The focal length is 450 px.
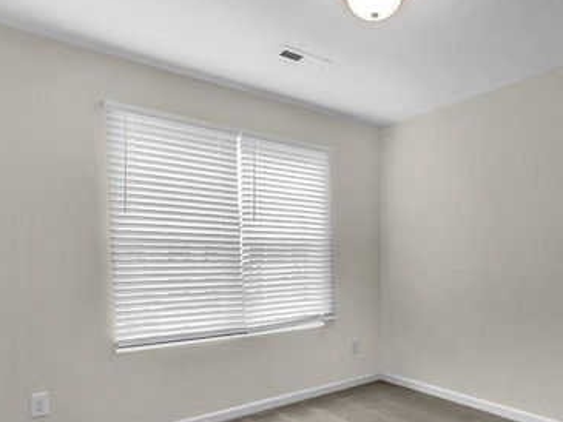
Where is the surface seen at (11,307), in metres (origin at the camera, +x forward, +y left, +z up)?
(2.60, 1.40, -0.53)

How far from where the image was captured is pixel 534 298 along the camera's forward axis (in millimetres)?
2819

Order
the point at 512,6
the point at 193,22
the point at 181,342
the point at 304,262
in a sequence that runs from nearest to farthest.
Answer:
the point at 512,6, the point at 193,22, the point at 181,342, the point at 304,262

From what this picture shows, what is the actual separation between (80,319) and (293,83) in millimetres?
2069

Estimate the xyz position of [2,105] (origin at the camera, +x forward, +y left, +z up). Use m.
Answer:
(2.71, 1.44, 0.54)

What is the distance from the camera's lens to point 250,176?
345cm

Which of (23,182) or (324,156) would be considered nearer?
(23,182)

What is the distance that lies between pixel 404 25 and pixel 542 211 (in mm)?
1545

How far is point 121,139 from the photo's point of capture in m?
3.01

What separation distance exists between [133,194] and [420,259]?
229cm

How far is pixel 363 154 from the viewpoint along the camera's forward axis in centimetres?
412

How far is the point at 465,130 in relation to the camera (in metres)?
3.42

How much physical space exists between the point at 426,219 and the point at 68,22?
2.77 meters

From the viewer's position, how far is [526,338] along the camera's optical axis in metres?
2.84

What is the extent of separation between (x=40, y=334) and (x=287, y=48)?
7.08ft

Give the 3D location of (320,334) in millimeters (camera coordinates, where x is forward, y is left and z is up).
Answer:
(3692, -345, -1060)

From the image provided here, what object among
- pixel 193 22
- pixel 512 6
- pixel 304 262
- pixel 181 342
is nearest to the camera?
pixel 512 6

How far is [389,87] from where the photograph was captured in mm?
3279

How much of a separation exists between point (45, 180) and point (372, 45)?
2024mm

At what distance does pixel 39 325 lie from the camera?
2.66 meters

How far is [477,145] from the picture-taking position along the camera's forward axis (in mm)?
3315

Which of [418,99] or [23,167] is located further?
[418,99]

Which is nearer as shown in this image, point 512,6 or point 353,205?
point 512,6
